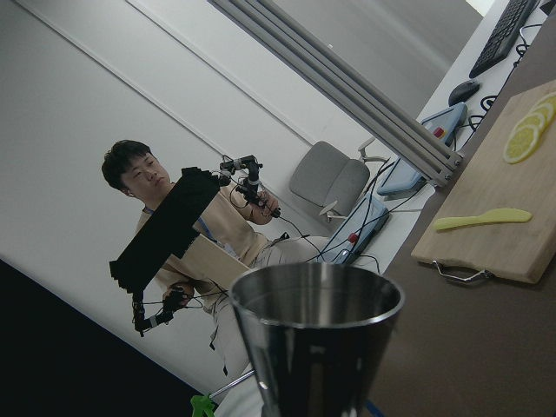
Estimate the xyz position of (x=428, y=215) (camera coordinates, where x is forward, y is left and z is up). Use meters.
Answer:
(0.697, -0.259, -0.007)

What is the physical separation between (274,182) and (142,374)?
4.577 feet

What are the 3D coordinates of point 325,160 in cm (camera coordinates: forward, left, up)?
(259.3, -30.1, 32.4)

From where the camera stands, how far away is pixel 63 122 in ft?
7.783

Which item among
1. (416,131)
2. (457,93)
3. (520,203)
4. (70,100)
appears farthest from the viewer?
(70,100)

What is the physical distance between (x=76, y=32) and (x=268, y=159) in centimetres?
138.2

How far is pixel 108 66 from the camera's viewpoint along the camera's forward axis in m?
2.434

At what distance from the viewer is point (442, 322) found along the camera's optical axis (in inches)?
19.72

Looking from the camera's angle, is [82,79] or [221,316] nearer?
[221,316]

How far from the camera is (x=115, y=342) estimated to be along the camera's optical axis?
2302 mm

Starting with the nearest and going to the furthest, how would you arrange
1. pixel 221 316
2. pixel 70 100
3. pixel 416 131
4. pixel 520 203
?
pixel 520 203 < pixel 416 131 < pixel 221 316 < pixel 70 100

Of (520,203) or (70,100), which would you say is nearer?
(520,203)

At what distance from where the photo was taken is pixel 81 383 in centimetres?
224.1

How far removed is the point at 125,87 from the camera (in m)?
2.462

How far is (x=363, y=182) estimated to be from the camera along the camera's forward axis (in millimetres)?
2562

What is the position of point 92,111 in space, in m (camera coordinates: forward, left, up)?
(2.413, 1.111, 0.593)

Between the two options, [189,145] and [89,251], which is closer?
[89,251]

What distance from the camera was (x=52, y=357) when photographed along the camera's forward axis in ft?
7.285

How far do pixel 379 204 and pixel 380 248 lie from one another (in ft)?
0.531

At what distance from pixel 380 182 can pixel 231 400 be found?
84.2 centimetres

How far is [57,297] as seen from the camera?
7.416 feet

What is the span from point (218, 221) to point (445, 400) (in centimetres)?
139.1

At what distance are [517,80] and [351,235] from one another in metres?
0.553
